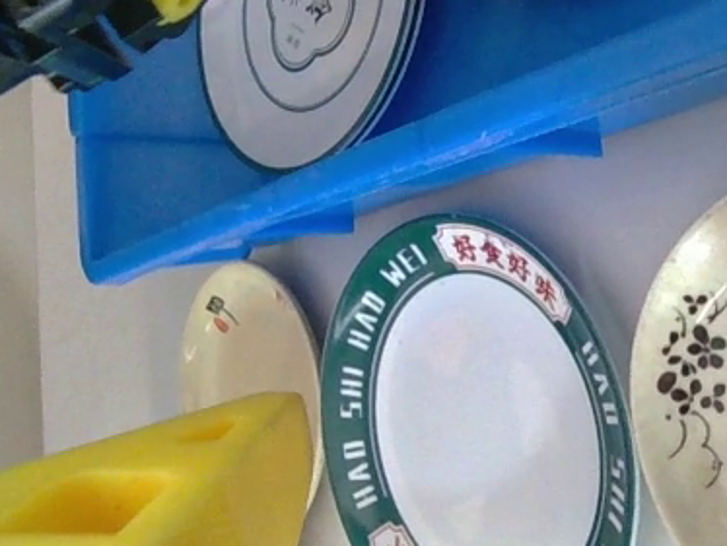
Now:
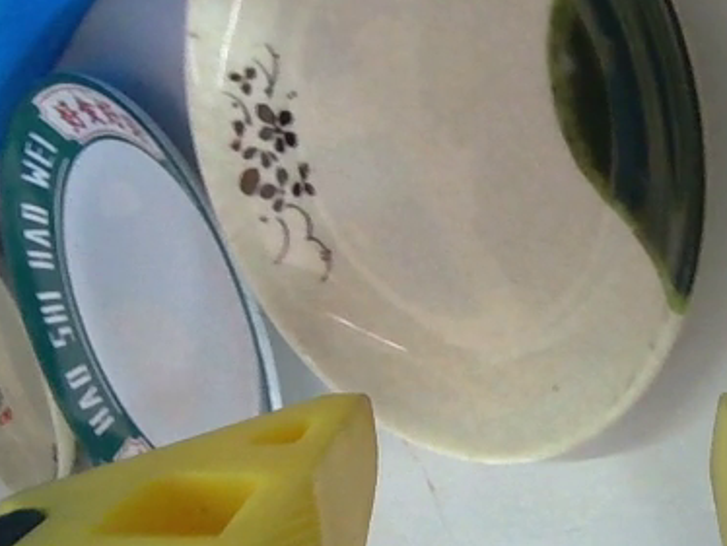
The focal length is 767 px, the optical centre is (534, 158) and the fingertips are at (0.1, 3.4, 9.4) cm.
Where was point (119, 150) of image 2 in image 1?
[501, 291]
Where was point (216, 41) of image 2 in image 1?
[689, 270]
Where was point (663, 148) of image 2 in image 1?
out of view
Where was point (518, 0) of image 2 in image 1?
out of view
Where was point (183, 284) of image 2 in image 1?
[523, 422]
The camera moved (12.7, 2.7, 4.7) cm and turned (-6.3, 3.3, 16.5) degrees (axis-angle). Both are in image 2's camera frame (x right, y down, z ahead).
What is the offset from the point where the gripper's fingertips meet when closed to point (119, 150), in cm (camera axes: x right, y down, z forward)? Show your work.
In image 1: (501, 291)
Lens distortion: small
Without the rotation = (501, 291) rotated by (6.3, -3.3, -16.5) degrees = (485, 217)
Parallax in x = 485 - 119 = 366 px
Pixels from centre = 485 - 534 = -49 px
Depth = (focal length * move right - pixels from centre * move ahead) / parallax = (767 * 12.7 - (-49) * 4.7) / 366 = (9740.9 - (-230.3)) / 366 = 9971.2 / 366 = 27.2 cm
Right of the camera ~ -14.9 cm
Down from the camera ~ -0.3 cm
Offset = (right, down, depth) - fingertips = (-14.9, -0.3, 27.2) - (0.1, 3.4, 9.4) = (-15.0, -3.7, 17.8) cm
Between the fingers? no
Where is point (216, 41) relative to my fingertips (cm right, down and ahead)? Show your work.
In image 1: (689, 270)
Lens distortion: small
Without the rotation = (689, 270) rotated by (6.3, -3.3, -16.5) degrees = (656, 144)
Parallax in x = 656 - 216 = 440 px
Pixels from centre = 656 - 534 = 122 px
Depth = (focal length * move right - pixels from centre * move ahead) / parallax = (767 * 12.7 - 122 * 4.7) / 440 = (9740.9 - 573.4) / 440 = 9167.5 / 440 = 20.8 cm
Right of the camera = (x - centre x) * depth / focal length = (216 - 534) * 20.8 / 767 = -8.6 cm
Down from the camera = (y - centre y) * depth / focal length = (41 - 158) * 20.8 / 767 = -3.2 cm
Offset = (right, down, depth) - fingertips = (-8.6, -3.2, 20.8) - (0.1, 3.4, 9.4) = (-8.7, -6.6, 11.4) cm
Between the fingers? no
